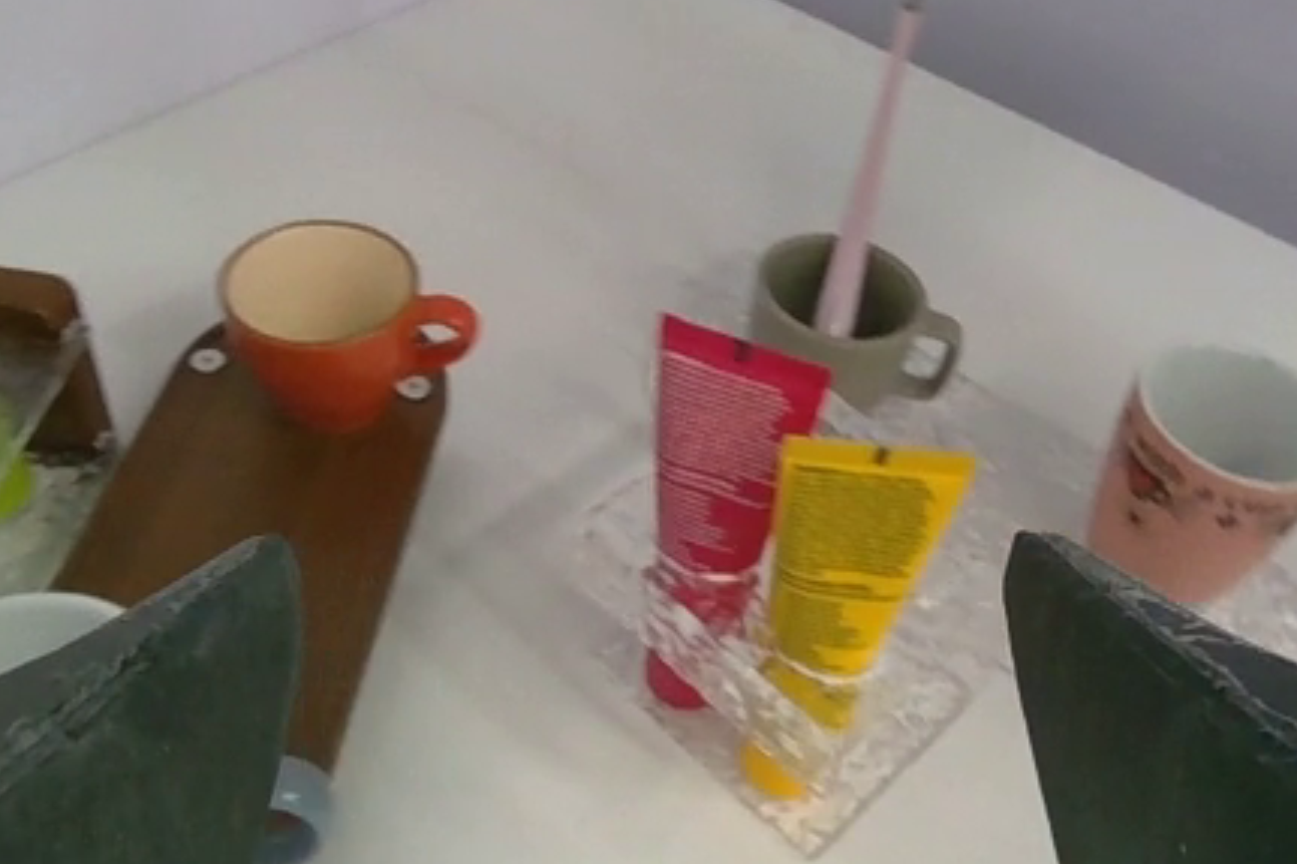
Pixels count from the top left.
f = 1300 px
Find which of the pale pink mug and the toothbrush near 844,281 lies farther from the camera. toothbrush
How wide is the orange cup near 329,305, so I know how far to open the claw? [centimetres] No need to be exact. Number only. 7
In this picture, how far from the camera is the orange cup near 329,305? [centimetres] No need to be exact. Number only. 44
